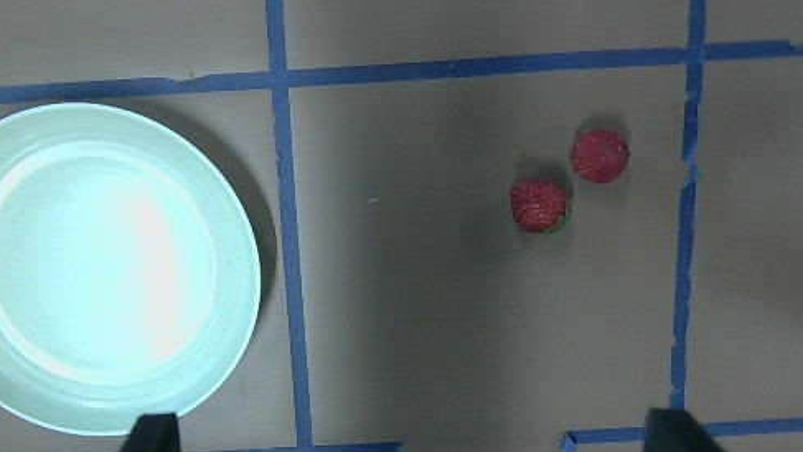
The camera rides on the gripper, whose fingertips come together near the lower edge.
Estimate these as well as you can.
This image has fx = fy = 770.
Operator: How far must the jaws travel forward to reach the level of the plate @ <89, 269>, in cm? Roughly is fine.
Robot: 30
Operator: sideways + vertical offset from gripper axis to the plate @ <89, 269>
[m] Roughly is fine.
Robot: 0.18 left, 0.04 down
